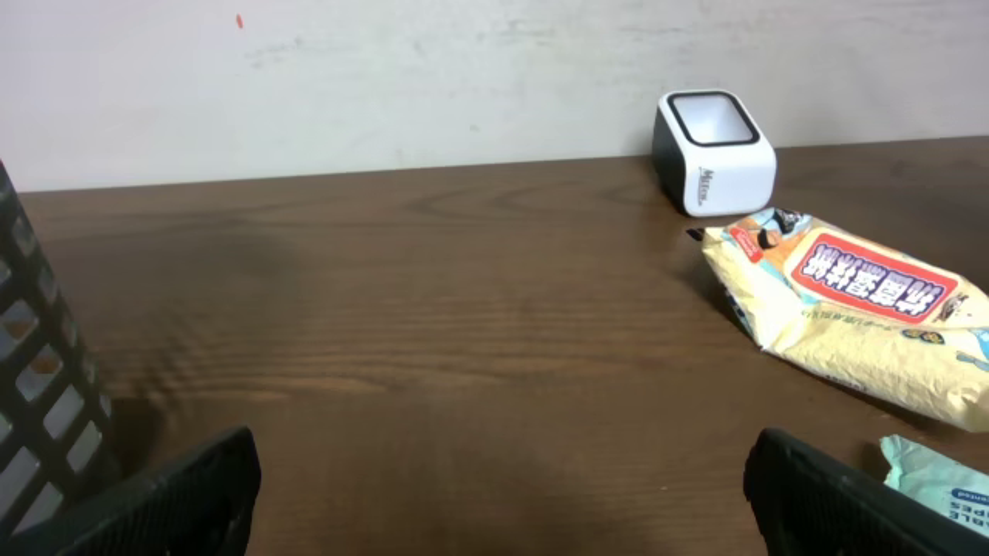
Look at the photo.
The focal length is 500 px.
- fingertips → the yellow snack bag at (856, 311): 13 inches
